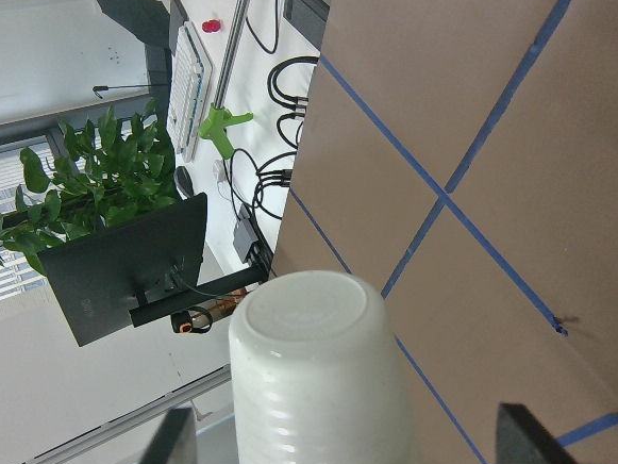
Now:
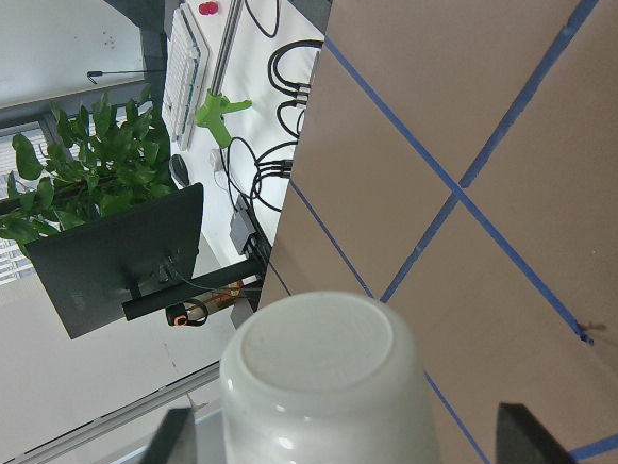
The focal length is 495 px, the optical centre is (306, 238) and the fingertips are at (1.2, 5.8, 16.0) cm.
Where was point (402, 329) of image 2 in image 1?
[374, 295]
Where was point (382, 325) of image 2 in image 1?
[358, 292]
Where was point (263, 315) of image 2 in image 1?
[263, 289]
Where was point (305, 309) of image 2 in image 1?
[297, 283]
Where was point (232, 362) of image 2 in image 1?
[239, 322]
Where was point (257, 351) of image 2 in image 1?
[258, 315]
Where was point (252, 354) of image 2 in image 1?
[254, 317]
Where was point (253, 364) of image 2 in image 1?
[255, 323]
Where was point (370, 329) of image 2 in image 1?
[348, 295]
